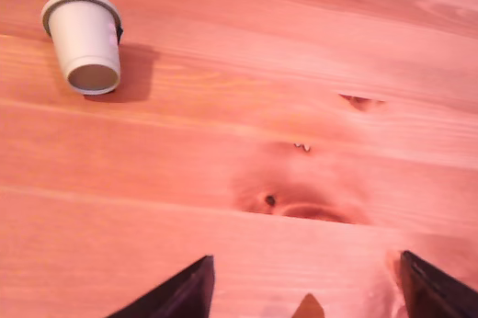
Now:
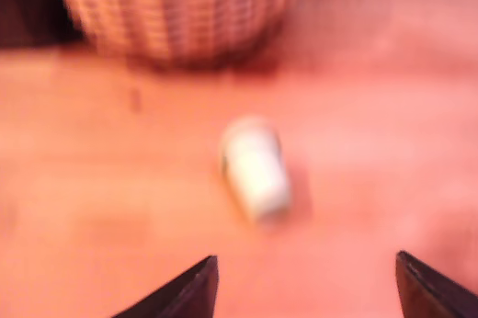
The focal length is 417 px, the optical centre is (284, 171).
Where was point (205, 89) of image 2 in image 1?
out of view
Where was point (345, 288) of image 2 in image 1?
[154, 178]
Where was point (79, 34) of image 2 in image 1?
out of view
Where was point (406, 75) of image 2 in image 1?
out of view
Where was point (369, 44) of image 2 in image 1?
out of view
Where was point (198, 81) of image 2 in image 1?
out of view
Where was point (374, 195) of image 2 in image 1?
[220, 97]
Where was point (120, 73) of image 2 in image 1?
out of view
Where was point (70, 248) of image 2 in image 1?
out of view
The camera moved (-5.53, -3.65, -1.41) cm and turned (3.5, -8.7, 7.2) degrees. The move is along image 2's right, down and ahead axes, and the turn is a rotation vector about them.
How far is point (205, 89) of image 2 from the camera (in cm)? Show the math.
In image 1: out of view, so can't triangulate
Depth ≈ 30.4 cm
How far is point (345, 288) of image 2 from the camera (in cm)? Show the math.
In image 1: (154, 178)
Lens distortion: small
Without the rotation = (154, 178) rotated by (-3.5, 8.7, -7.2) degrees = (224, 215)
Disparity in x = 224 - 345 = -121 px
Pixels from centre = 224 - 284 = -60 px
Depth = (focal length * move right - pixels from centre * move ahead) / disparity = (417 * (-5.53) - (-60) * (-1.41)) / (-121) = (-2306.01 - 84.6) / (-121) = -2390.61 / (-121) = 19.8 cm
